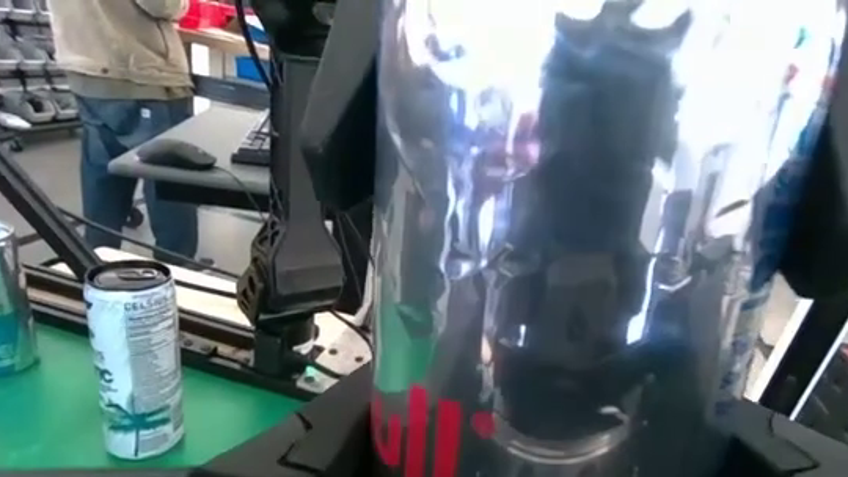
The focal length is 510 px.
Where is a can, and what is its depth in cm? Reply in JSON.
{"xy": [129, 298], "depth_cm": 35.0}
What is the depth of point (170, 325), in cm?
38.3
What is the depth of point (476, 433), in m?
0.06
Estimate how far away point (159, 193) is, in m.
0.86
